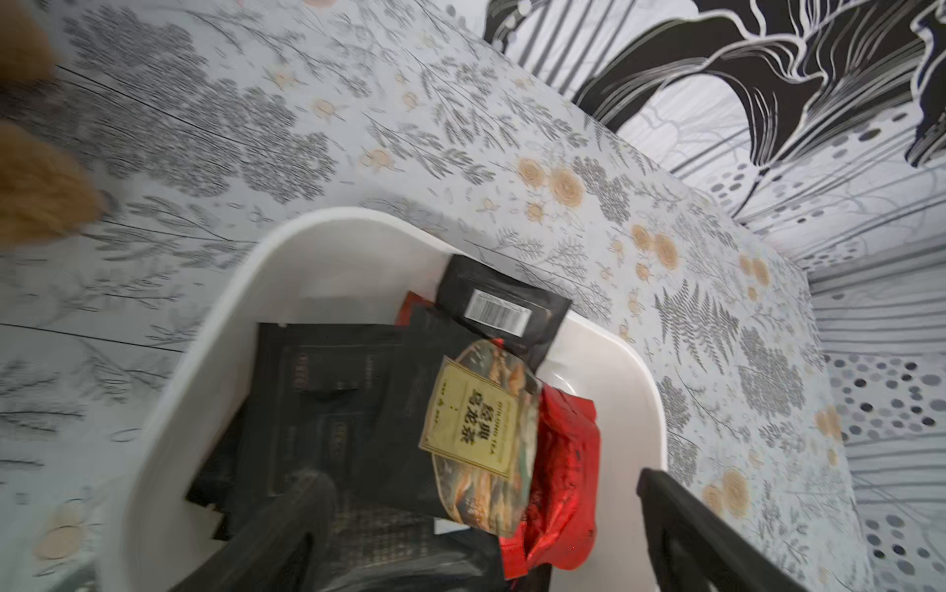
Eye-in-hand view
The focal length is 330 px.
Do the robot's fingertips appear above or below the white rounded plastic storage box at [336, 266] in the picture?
Below
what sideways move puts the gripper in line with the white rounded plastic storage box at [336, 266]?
8 centimetres to the left
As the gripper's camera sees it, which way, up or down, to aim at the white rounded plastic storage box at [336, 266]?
Up
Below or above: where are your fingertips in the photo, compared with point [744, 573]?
Above
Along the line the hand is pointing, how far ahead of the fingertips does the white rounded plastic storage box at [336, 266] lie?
11 centimetres
